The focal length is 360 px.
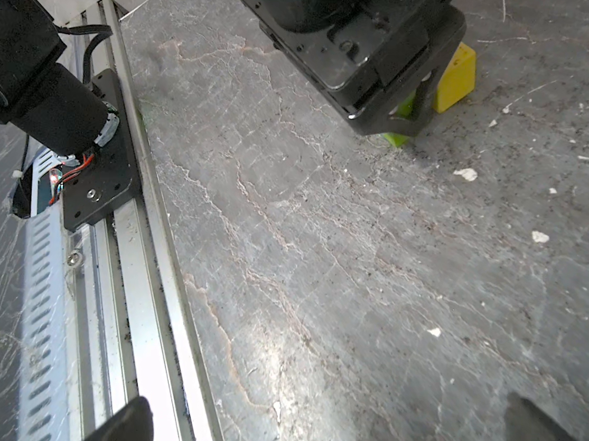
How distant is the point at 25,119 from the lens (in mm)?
315

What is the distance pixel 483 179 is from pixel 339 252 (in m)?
0.094

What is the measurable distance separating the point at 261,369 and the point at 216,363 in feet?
0.100

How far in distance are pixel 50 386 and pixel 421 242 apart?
0.840ft

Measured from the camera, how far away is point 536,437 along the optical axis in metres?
0.075

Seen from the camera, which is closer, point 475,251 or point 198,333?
point 475,251

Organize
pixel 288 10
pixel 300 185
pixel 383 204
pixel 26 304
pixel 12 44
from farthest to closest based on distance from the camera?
pixel 26 304
pixel 12 44
pixel 300 185
pixel 383 204
pixel 288 10

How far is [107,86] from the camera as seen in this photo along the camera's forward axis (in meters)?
0.410

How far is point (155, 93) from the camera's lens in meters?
0.385

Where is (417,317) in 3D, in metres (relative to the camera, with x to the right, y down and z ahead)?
(0.065, 0.047, 0.180)

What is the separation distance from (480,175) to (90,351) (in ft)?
0.895

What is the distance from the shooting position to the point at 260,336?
21.3cm

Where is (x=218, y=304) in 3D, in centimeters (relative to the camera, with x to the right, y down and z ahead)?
(-4.7, 4.9, 23.6)

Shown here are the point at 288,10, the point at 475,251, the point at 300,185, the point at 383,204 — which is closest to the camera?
the point at 288,10

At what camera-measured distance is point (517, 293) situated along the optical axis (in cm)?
16.4

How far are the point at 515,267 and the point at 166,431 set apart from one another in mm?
207

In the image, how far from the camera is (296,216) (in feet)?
0.790

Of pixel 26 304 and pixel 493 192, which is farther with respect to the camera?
pixel 26 304

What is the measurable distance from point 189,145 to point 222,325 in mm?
160

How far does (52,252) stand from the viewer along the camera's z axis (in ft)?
1.068

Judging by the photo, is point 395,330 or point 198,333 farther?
point 198,333

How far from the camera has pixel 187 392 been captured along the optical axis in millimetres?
218

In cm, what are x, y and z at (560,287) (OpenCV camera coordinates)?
(12.8, 3.0, 15.8)
